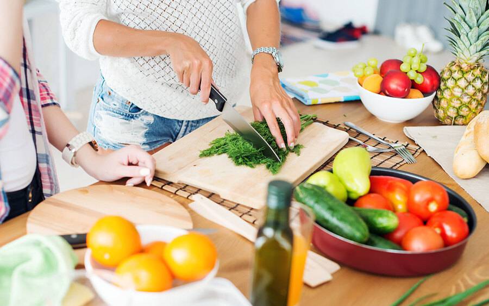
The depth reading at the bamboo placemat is 1.42m.
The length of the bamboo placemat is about 0.48m.
